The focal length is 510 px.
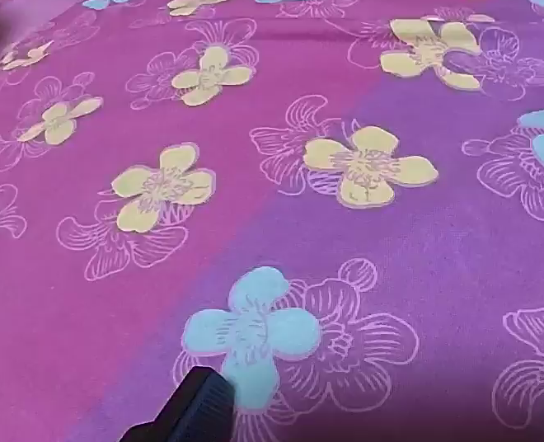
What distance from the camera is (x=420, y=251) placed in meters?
0.140

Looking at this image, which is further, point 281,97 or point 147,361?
point 281,97

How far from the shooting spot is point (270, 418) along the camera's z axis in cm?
11.8

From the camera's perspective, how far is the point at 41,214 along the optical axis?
182mm

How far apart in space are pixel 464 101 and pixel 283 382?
0.125 m

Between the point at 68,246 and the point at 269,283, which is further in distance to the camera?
the point at 68,246

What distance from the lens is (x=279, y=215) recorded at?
159 millimetres

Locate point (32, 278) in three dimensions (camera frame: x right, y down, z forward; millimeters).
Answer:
(-85, 18, 163)

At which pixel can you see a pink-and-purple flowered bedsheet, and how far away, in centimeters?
[362, 115], 18.3 centimeters

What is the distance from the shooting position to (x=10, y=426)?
128 millimetres

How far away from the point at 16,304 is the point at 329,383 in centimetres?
10.9

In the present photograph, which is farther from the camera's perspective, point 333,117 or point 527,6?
point 527,6

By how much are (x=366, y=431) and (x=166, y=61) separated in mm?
192

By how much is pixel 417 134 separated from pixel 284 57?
3.09 inches

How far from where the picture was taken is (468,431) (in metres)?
0.105

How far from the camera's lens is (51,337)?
0.478 ft

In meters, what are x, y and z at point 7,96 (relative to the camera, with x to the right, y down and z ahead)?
(-0.152, -0.069, 0.252)

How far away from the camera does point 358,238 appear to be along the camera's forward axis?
14.7 centimetres
